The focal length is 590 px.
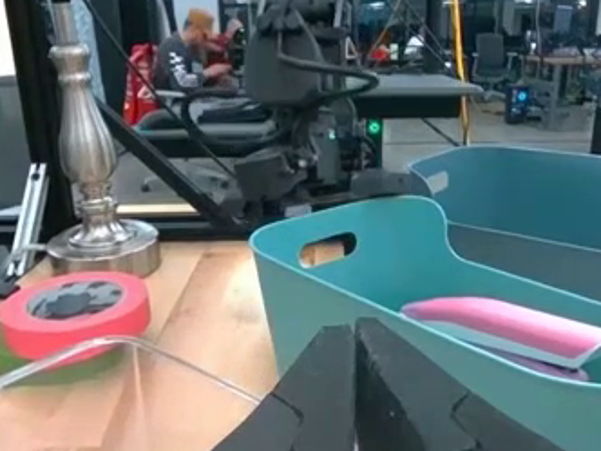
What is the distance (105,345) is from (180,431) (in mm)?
100

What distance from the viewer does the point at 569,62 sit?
16.532 feet

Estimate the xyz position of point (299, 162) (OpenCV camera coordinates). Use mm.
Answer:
(-1, -52, 490)

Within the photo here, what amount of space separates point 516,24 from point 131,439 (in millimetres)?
5633

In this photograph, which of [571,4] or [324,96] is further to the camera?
[571,4]

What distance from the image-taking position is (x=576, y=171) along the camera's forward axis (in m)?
0.64

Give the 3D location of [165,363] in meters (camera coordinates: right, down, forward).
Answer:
(-0.111, 0.113, 0.479)

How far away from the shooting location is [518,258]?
52.8 centimetres

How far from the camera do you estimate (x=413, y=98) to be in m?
1.23

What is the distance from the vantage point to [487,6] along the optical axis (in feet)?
17.27

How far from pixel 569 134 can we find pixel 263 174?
535.9 centimetres

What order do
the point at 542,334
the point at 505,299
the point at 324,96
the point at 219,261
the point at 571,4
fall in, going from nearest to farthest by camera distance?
the point at 542,334, the point at 505,299, the point at 324,96, the point at 219,261, the point at 571,4

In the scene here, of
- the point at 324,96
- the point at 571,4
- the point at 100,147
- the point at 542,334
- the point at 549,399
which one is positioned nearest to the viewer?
the point at 549,399

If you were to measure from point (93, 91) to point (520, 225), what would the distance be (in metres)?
0.51

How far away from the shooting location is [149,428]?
39.7cm

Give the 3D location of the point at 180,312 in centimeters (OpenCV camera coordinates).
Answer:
(-11.7, 8.5, 56.8)

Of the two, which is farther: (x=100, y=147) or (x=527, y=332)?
(x=100, y=147)

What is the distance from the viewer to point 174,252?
73.3cm

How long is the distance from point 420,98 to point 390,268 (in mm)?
827

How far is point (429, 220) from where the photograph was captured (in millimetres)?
475

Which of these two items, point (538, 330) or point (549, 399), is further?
point (538, 330)

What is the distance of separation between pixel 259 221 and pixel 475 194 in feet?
0.94

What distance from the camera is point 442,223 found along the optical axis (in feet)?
1.55
